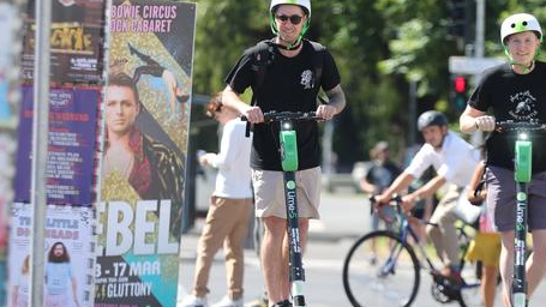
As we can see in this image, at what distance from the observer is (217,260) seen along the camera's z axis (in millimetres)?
45941

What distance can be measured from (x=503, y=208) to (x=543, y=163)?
0.33 m

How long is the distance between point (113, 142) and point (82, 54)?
418 centimetres

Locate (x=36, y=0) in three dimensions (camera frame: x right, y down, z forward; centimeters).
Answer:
(-108, -70, 1684)

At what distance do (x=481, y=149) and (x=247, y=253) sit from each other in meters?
25.0

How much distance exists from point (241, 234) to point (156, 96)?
5.40 meters

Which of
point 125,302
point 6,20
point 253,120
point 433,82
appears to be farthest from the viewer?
point 433,82

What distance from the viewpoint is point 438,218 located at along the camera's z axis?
28.6m

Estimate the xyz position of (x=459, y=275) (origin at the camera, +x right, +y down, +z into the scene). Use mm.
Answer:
(1434, 939, 28395)

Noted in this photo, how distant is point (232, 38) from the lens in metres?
73.2

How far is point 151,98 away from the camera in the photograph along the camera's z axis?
2279 cm

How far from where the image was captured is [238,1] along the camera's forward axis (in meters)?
72.2

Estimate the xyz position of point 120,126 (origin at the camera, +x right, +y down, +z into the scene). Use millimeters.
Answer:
(-938, -166, 22695)

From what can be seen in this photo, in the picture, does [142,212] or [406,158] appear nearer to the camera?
[142,212]

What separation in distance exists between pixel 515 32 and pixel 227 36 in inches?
2100

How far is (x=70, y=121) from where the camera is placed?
1898 cm

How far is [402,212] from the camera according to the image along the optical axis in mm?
28540

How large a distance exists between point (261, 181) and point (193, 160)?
41607 mm

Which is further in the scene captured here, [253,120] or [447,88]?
[447,88]

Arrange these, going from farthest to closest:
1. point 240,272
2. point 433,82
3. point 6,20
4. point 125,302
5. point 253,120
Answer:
point 433,82 > point 240,272 > point 125,302 > point 253,120 > point 6,20

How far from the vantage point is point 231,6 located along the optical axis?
7220cm

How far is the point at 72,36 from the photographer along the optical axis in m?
18.5

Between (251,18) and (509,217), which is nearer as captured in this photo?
(509,217)
